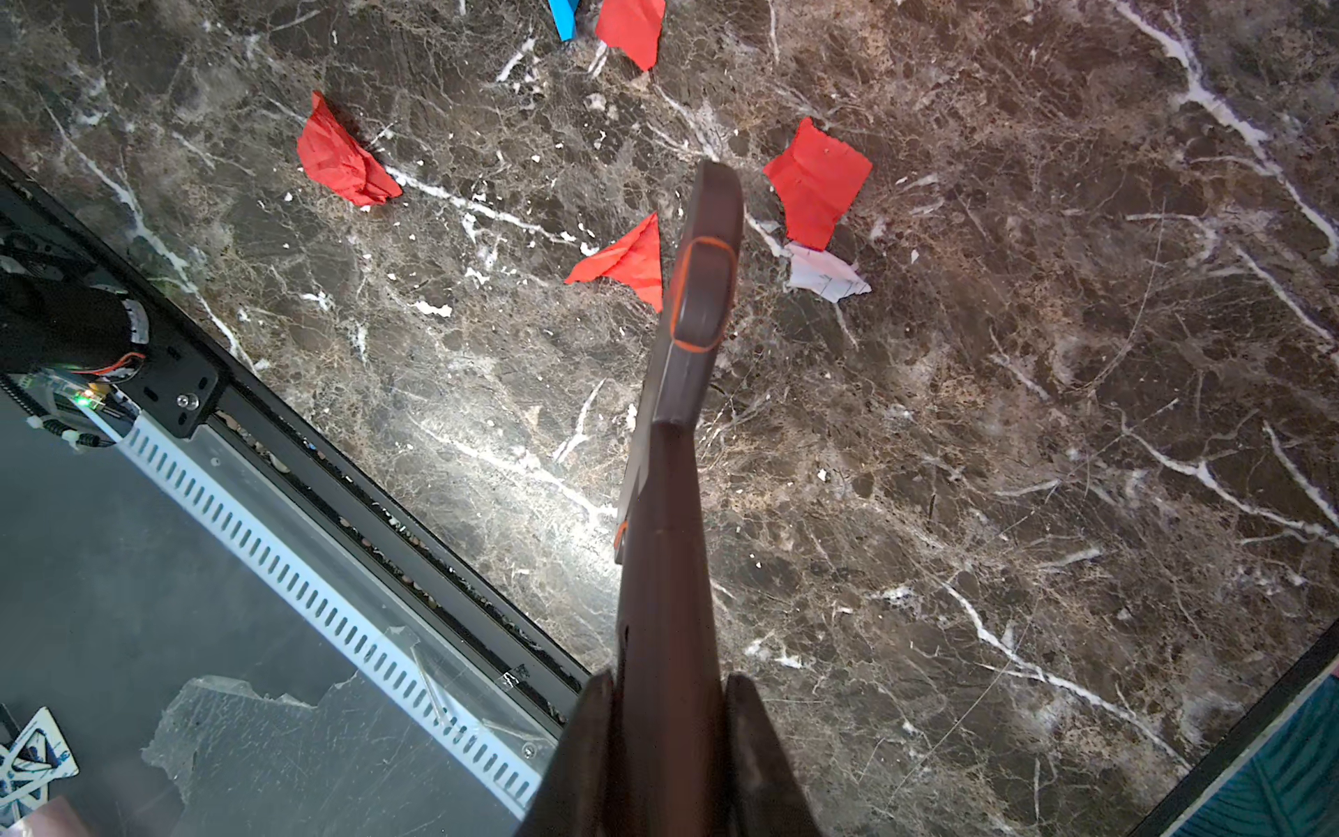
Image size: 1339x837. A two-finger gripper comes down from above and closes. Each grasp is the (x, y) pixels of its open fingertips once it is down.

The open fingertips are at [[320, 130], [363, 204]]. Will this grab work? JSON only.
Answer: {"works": false, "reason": "too_narrow"}

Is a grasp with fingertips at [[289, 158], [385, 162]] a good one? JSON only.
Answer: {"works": true}

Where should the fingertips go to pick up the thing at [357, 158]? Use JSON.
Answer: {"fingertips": [[316, 200], [368, 133]]}

